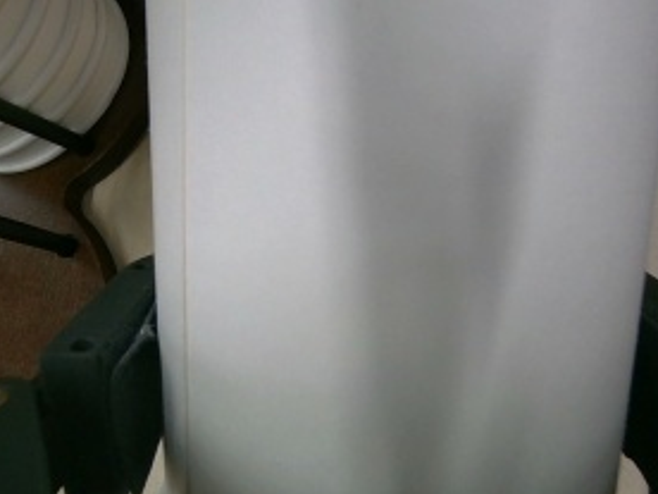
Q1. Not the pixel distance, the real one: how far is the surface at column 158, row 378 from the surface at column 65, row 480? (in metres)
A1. distance from the surface at column 158, row 378 to the surface at column 65, row 480 is roughly 0.017 m

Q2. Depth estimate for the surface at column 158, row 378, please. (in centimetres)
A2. The estimated depth of the surface at column 158, row 378 from the camera is 7.7 cm.

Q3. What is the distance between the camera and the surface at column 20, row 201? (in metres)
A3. The camera sees the surface at column 20, row 201 at a depth of 0.192 m.

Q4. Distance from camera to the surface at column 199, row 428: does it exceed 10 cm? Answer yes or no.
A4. No

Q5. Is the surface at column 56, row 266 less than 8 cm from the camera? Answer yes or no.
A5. No

